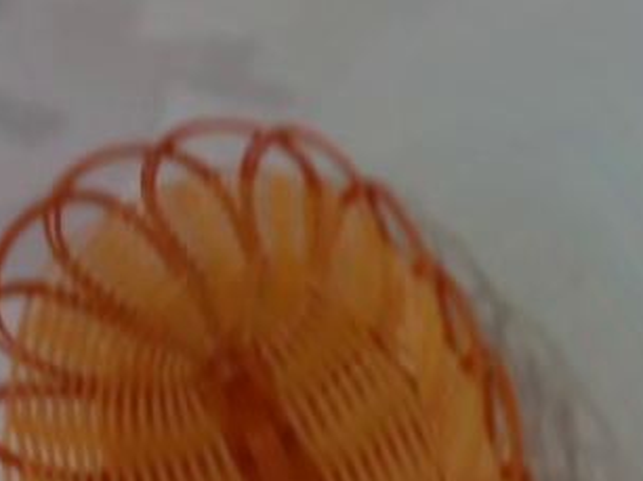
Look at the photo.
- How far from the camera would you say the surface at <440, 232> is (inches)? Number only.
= 14.0
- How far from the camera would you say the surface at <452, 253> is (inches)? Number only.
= 13.7
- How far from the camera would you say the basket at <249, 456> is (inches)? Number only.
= 12.9
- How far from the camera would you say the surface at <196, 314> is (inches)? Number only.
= 14.0
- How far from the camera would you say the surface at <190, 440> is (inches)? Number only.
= 13.2
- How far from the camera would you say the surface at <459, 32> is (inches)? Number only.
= 15.5
